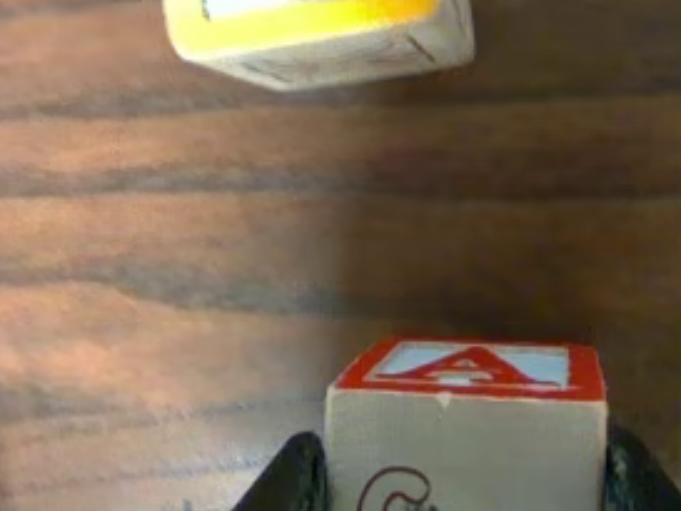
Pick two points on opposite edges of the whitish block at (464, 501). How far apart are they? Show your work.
Real span ≈ 2.7 cm
Edge pixels: (333, 501), (599, 501)
Apparent span = 599 - 333 = 266 px
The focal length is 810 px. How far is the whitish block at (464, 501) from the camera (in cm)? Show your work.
Depth = focal length × real span / apparent span = 810 × 2.7 / 266 = 8.2 cm
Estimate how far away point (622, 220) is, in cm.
10.9
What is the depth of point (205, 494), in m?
0.120
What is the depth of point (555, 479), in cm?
8.2
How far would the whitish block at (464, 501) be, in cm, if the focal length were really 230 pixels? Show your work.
Depth = focal length × real span / apparent span = 230 × 2.7 / 266 = 2.3 cm
